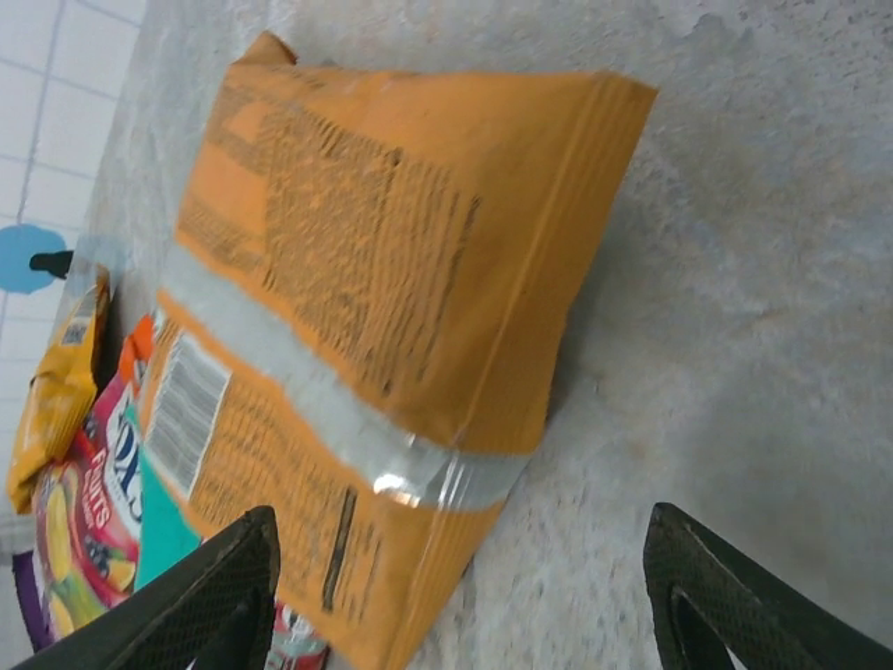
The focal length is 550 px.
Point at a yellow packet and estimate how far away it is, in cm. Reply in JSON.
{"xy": [63, 384], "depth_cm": 33.2}
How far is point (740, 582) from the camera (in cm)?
6.5
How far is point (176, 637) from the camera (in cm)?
6.2
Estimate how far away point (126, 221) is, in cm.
36.2
